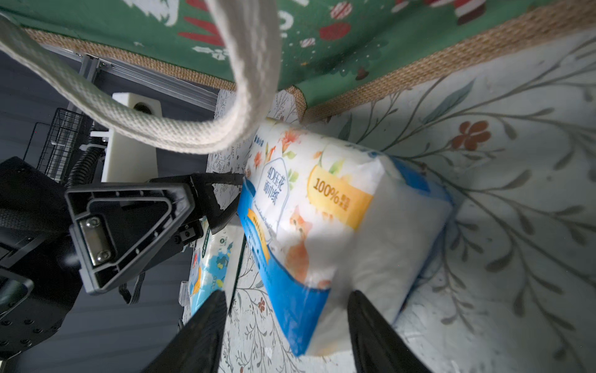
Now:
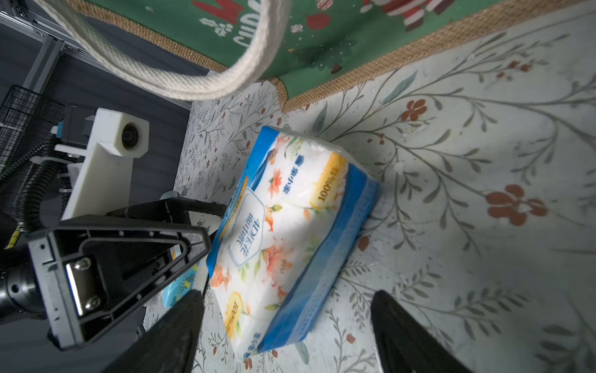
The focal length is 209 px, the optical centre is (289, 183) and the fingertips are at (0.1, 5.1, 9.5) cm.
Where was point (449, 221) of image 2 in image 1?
[530, 308]
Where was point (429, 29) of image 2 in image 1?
[495, 19]
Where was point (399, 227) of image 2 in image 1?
[449, 295]
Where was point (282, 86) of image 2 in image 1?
[300, 95]
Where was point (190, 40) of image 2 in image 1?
[191, 64]
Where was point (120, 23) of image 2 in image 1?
[120, 56]
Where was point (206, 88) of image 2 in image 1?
[197, 140]
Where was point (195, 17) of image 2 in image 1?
[187, 47]
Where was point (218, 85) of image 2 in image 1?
[209, 138]
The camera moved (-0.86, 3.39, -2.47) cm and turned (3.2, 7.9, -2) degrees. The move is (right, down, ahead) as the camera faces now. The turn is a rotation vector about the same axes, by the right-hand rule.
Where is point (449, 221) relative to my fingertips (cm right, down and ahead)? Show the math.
Same point in image 1: (530, 308)
Lens distortion: small
With the camera's turn undone = (530, 308) rotated by (-3.2, -7.9, 2) degrees = (474, 314)
Disparity in y = 314 - 221 = 93 px
Pixels from centre = 314 - 183 = 131 px
Depth = (focal length * move down - pixels from centre * move ahead) / disparity = (209 * 3.39 - 131 * (-2.47)) / 93 = (708.51 - (-323.57)) / 93 = 1032.08 / 93 = 11.1 cm
Right of the camera ~ 8.6 cm
Down from the camera ~ 1.9 cm
Offset = (right, down, depth) - fingertips = (8.6, 1.9, 11.1) - (0.1, 5.1, 9.5) = (8.5, -3.2, 1.6) cm
Between the fingers? no
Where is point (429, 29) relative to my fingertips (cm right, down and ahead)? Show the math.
Same point in image 1: (495, 19)
Lens distortion: small
With the camera's turn undone = (495, 19) rotated by (-3.2, -7.9, 2) degrees = (443, 59)
Disparity in y = 59 - 29 = 30 px
Pixels from centre = 59 - 183 = -124 px
Depth = (focal length * move down - pixels from centre * move ahead) / disparity = (209 * 3.39 - (-124) * (-2.47)) / 30 = (708.51 - 306.28) / 30 = 402.23 / 30 = 13.4 cm
Right of the camera ~ 9.1 cm
Down from the camera ~ -9.2 cm
Offset = (right, down, depth) - fingertips = (9.1, -9.2, 13.4) - (0.1, 5.1, 9.5) = (9.0, -14.3, 3.9) cm
Between the fingers? no
